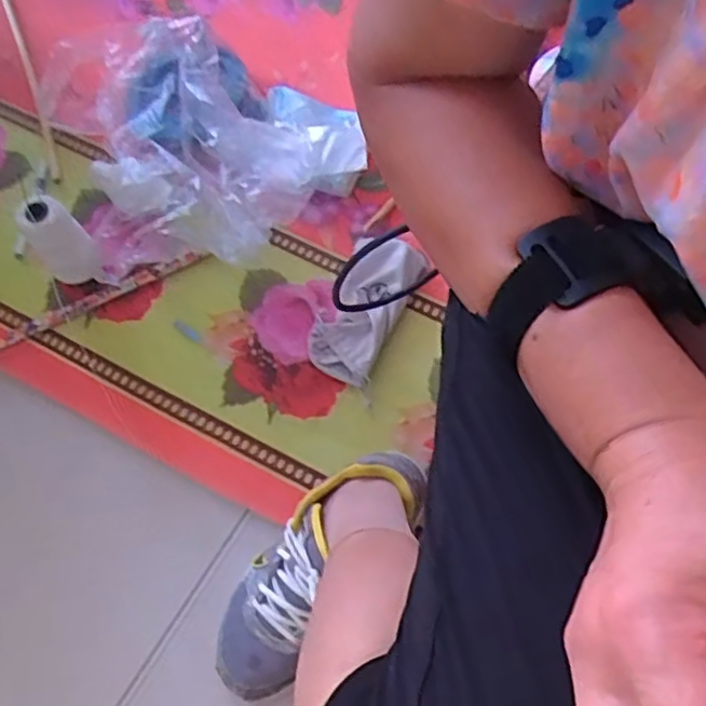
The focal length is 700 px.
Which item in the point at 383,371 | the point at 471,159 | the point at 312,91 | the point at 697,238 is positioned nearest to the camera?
the point at 697,238

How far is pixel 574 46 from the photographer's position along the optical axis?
0.237 metres

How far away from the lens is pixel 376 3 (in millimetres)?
290

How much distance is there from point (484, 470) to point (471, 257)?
0.303 feet

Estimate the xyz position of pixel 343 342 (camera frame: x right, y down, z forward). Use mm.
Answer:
(-9, -11, 723)

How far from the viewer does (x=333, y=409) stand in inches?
28.19

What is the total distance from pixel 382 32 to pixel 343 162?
465 mm

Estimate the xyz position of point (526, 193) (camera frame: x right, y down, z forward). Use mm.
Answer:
(71, -65, 284)

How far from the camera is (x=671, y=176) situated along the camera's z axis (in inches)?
9.34

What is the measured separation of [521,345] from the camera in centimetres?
27.3

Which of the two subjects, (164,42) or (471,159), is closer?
(471,159)

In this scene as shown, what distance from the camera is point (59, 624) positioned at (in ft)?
2.066

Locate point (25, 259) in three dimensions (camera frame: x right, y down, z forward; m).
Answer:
(-0.360, -0.103, 0.763)

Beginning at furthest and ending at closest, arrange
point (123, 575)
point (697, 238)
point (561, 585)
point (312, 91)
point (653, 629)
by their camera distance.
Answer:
1. point (312, 91)
2. point (123, 575)
3. point (561, 585)
4. point (697, 238)
5. point (653, 629)

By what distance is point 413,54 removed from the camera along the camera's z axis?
296mm

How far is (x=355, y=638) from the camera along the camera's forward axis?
1.098 ft

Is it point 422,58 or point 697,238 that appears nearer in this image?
point 697,238

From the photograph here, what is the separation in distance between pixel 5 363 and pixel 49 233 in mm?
155

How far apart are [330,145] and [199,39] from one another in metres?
0.178

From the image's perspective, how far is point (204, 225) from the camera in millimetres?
698

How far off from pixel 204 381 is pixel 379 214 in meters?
0.267

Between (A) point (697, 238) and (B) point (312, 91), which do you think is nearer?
(A) point (697, 238)

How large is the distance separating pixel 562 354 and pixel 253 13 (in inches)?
30.67
